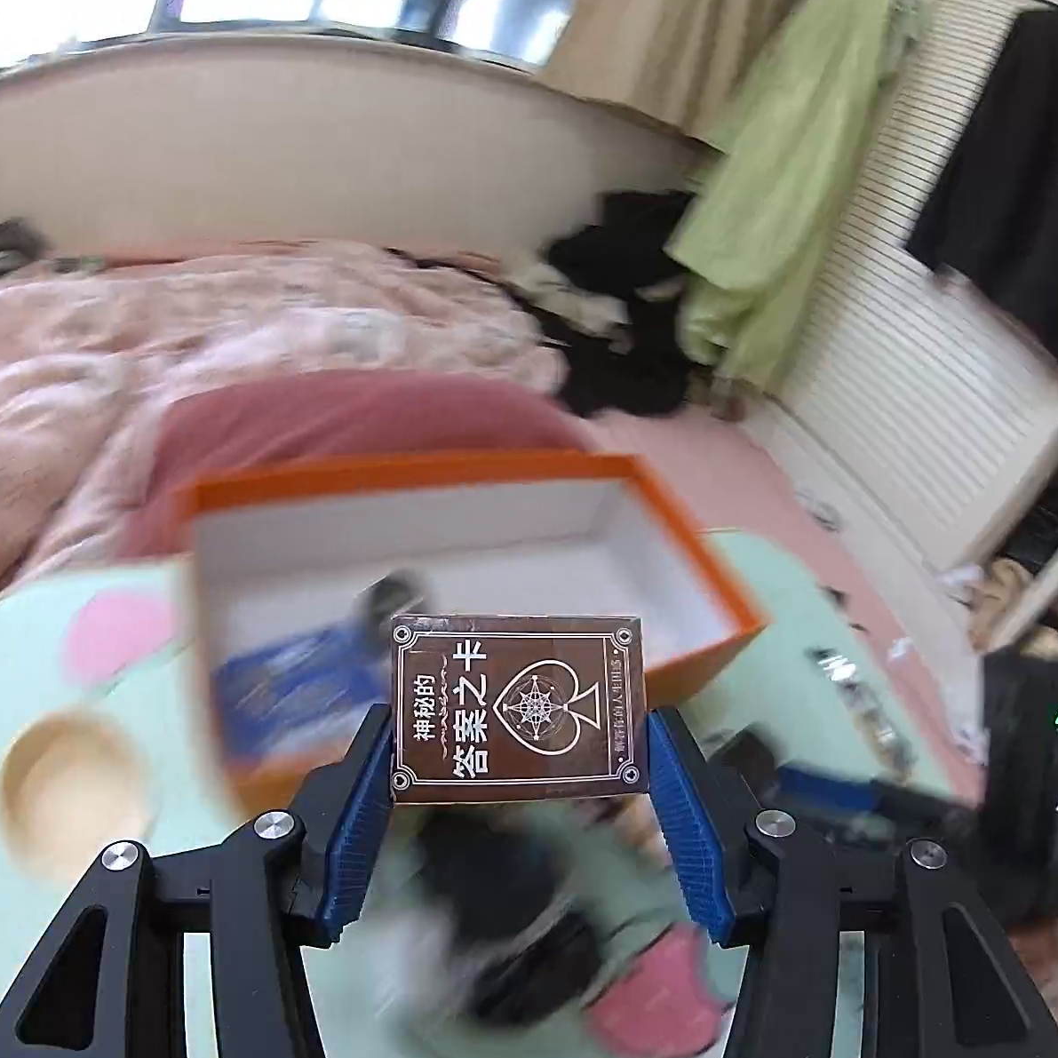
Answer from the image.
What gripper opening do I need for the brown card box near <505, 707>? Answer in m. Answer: 0.051 m.
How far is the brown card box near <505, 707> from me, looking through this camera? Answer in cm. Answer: 10.6 cm.
